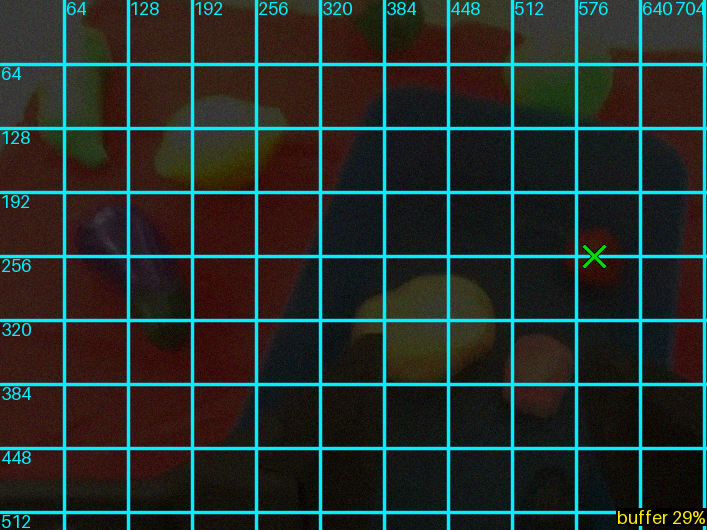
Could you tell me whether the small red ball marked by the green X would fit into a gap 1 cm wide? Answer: no
